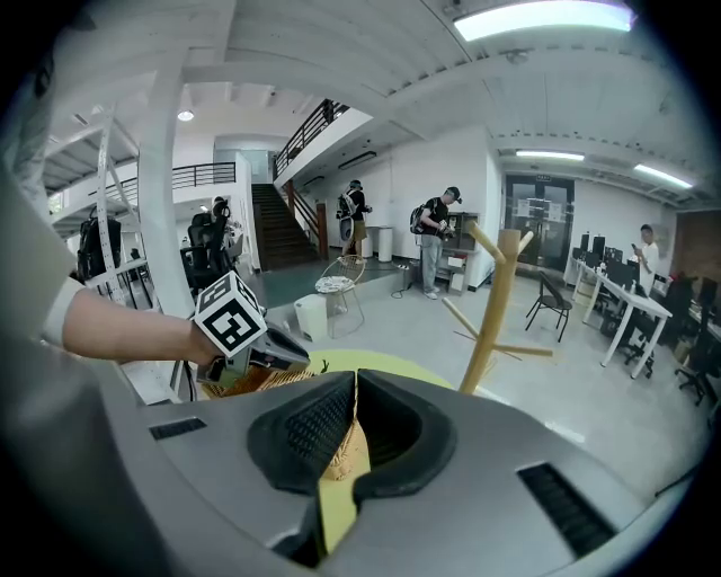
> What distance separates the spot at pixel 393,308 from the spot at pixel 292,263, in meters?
2.403 meters.
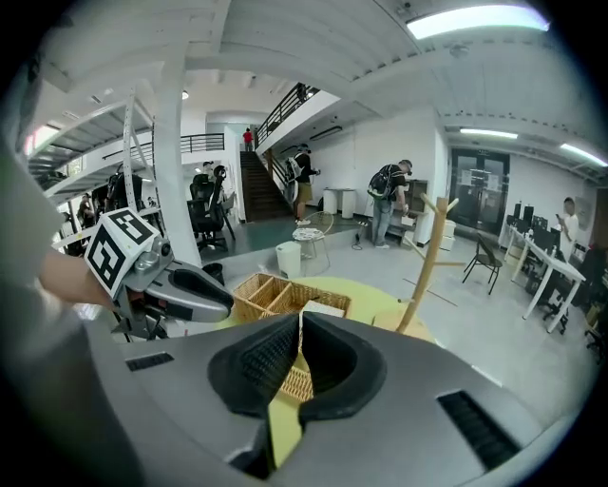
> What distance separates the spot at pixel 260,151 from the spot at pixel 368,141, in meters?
4.121 meters.
